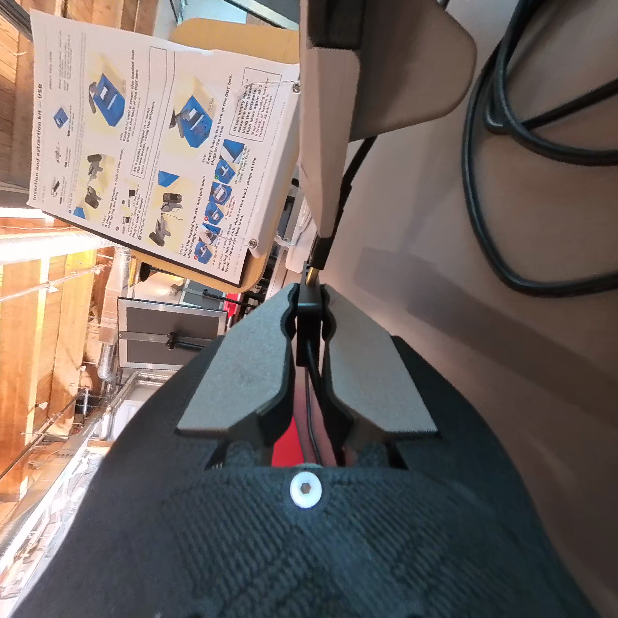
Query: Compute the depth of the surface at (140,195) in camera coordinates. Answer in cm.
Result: 39.0cm.
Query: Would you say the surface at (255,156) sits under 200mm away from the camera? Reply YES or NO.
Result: NO.
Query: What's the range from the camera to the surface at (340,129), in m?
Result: 0.087m.
